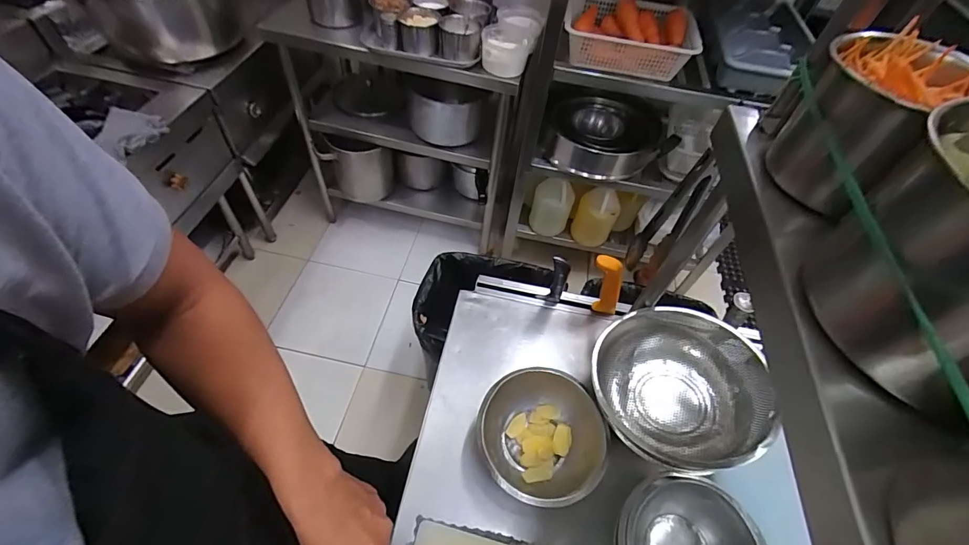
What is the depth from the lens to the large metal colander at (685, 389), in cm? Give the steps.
Edge pixels: (592, 386), (773, 388)
Actual size across the view ≈ 24.9 cm
Apparent size = √((773 − 592)² + (388 − 386)²) = 181 px
Focal length ≈ 410 px
Distance from the camera = focal length × actual size ÷ apparent size = 410 × 24.9 ÷ 181 = 56.4 cm
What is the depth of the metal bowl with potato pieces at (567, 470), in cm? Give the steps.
Edge pixels: (542, 367), (542, 507)
Actual size across the view ≈ 19.2 cm
Apparent size = 507 − 367 = 140 px
Distance from the camera = focal length × actual size ÷ apparent size = 410 × 19.2 ÷ 140 = 56.2 cm
